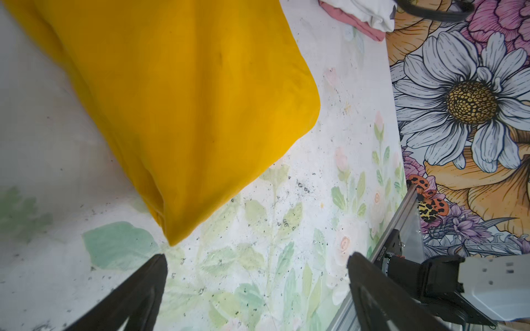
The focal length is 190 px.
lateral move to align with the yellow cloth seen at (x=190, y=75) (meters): 0.047 to the left
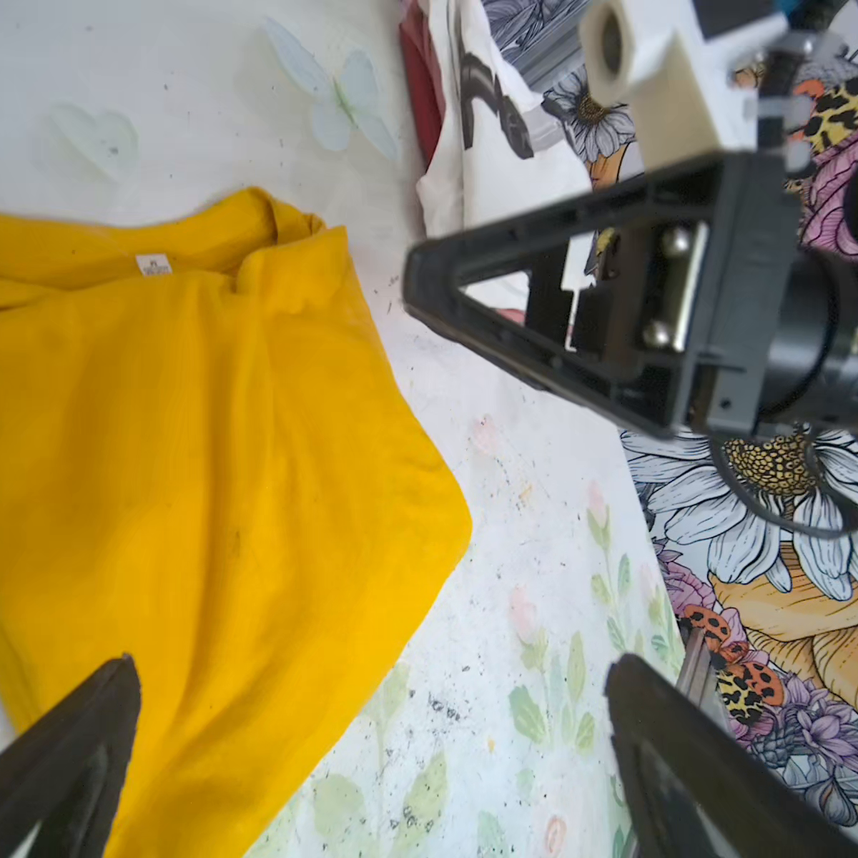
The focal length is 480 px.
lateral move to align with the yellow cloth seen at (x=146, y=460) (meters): 0.082 to the left
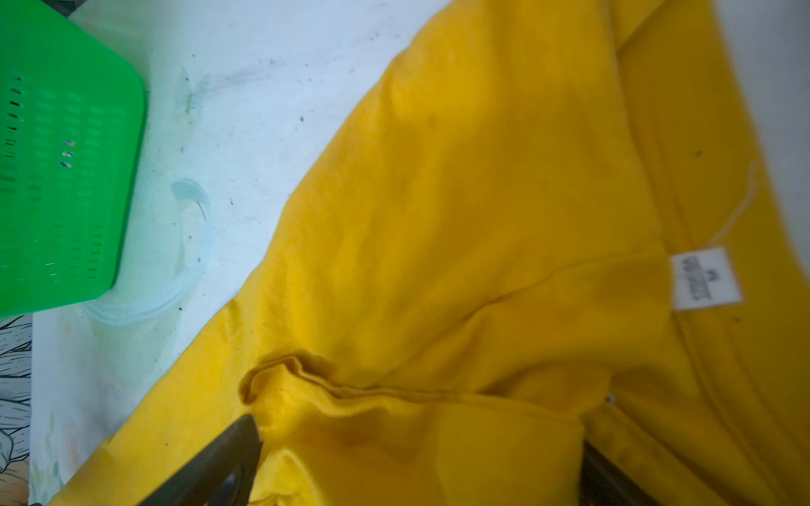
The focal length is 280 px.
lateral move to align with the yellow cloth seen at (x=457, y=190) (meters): 0.022 to the right
